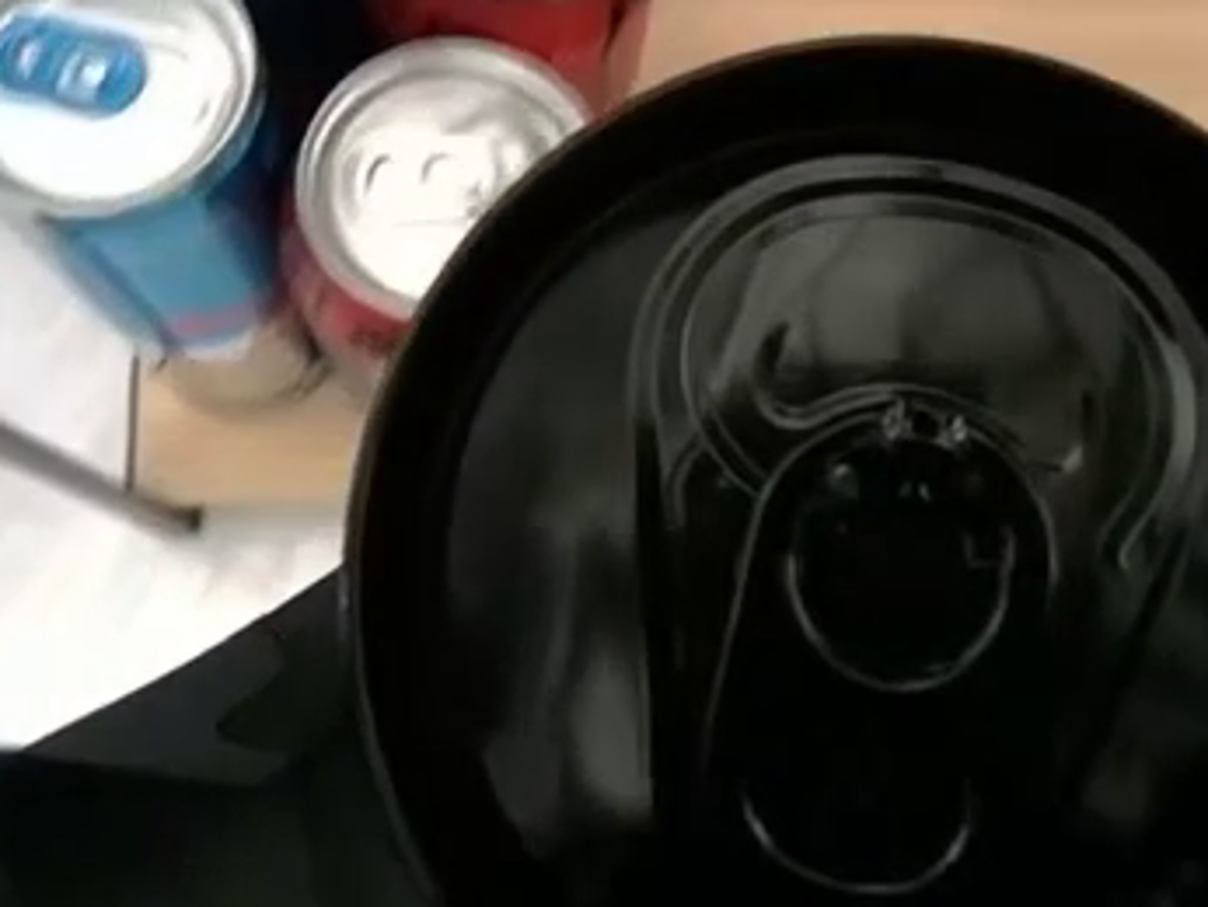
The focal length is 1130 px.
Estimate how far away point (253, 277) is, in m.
0.22
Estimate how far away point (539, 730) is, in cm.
6.1
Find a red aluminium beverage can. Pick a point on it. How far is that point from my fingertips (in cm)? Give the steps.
Where the fingertips would meet: pixel (778, 525), depth ≈ 11.0 cm
Red aluminium beverage can: pixel (448, 113), depth ≈ 20.3 cm
Ahead = object depth − fingertip depth = 20.3 − 11.0 = 9.3 cm
Right of the fingertips ≈ -5.0 cm
Down from the fingertips ≈ -5.8 cm
Total distance = √(ahead² + right² + down²) = √(9.3² + (-5.0)² + (-5.8)²) = 12.0 cm
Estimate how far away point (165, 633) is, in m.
0.32
